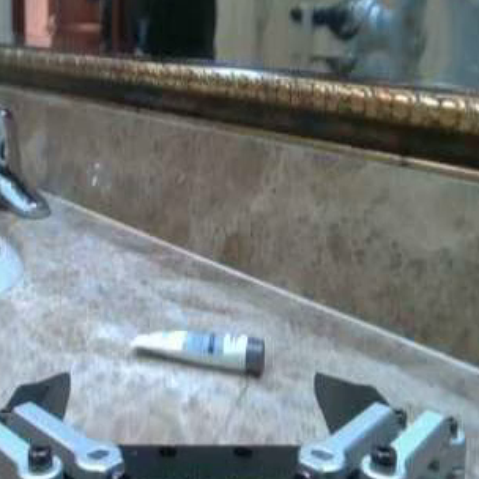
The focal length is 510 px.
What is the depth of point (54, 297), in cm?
54.9
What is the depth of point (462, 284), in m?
0.447
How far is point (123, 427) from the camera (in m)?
0.378
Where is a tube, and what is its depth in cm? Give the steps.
Position in the image: (199, 350)
Endpoints: (135, 339), (264, 357)
Apparent size = √((264 - 135)² + (357 - 339)²) = 130 px
Actual size ≈ 11.6 cm
Distance from the camera = focal length × actual size / apparent size = 510 × 11.6 / 130 = 45.5 cm
